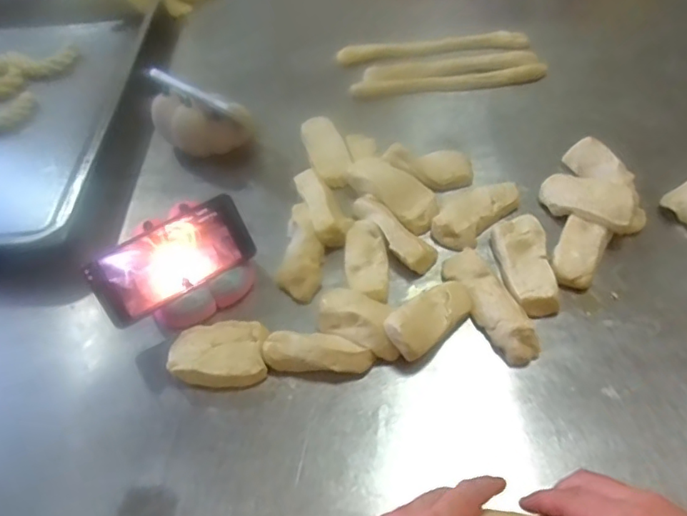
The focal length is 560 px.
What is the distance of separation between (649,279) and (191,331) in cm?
48.1

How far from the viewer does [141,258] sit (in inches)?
22.60

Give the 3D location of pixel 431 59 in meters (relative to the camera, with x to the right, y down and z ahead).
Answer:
(0.133, -0.300, 0.854)

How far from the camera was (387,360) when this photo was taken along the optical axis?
21.75 inches

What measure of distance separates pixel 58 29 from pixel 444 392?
0.94 m

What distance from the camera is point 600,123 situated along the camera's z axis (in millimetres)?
756

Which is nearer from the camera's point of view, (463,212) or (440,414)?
(440,414)

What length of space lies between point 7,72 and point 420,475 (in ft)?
2.86

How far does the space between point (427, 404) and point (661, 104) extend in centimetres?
53.6

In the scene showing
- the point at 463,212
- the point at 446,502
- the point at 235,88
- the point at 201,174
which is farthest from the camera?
the point at 235,88

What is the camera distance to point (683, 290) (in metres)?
0.58

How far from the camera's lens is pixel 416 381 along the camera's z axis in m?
0.55

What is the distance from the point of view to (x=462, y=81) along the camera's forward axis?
0.82 metres

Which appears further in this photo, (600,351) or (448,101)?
(448,101)

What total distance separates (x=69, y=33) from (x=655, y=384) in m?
1.05

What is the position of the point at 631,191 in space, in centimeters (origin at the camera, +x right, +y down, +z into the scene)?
(32.1, -7.4, 62.8)

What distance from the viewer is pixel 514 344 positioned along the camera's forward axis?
0.54 m

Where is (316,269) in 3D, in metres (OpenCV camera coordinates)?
(-0.030, 0.012, 0.616)

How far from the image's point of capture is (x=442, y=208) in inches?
25.80

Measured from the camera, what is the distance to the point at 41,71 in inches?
35.71

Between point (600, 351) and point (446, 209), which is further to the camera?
point (446, 209)

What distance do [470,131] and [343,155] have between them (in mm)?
187

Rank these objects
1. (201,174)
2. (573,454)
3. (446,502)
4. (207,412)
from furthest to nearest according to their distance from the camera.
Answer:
(201,174), (207,412), (573,454), (446,502)
